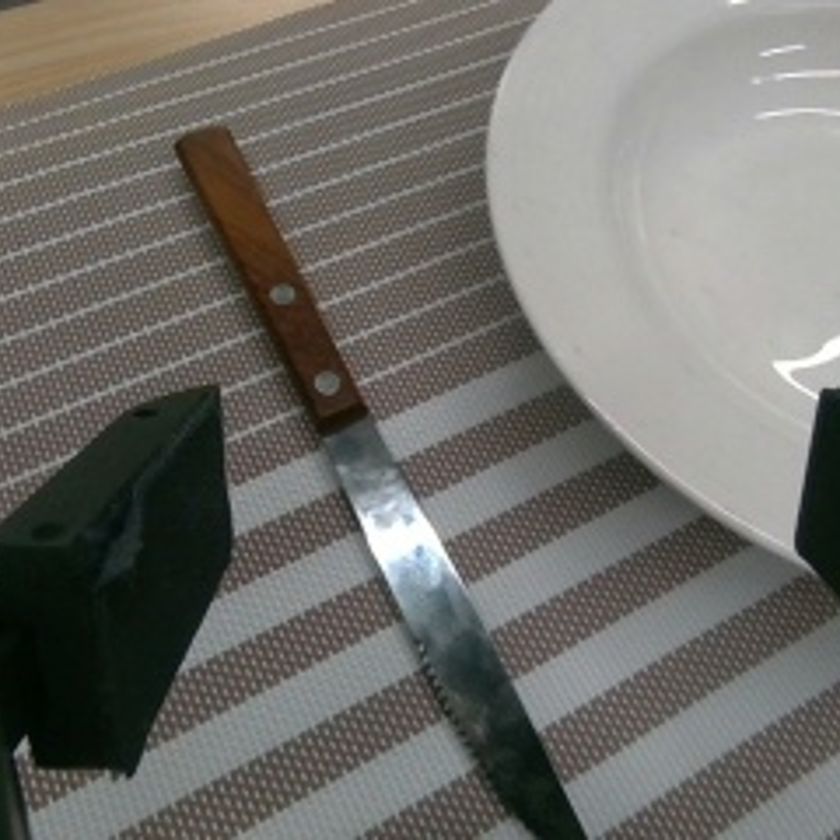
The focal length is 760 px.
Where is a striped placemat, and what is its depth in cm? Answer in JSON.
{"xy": [729, 715], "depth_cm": 16.2}
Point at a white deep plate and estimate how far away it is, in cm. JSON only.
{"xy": [831, 190], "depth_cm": 21.9}
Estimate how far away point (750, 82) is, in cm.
22.4
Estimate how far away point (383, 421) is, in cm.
18.8
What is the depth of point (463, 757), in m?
0.156
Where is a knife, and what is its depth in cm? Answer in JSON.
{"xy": [456, 645], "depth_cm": 16.4}
